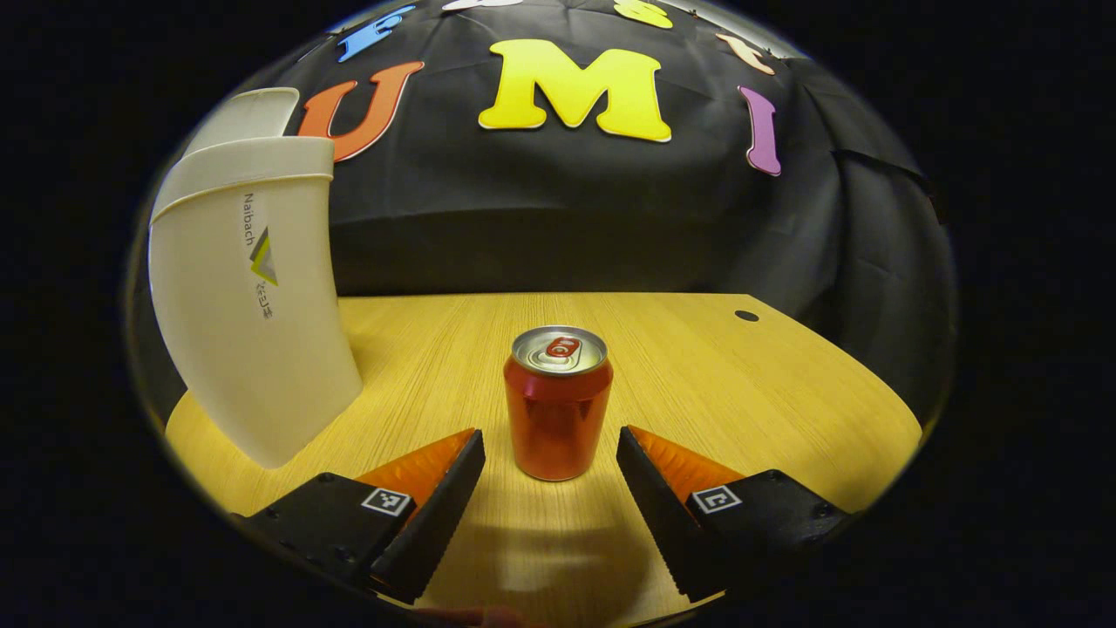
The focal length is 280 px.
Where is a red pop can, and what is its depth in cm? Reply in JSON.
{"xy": [558, 406], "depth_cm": 13.7}
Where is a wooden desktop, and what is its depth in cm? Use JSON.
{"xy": [697, 385], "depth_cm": 28.9}
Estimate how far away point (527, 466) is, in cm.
17.5
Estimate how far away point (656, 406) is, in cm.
25.7
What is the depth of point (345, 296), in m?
0.502
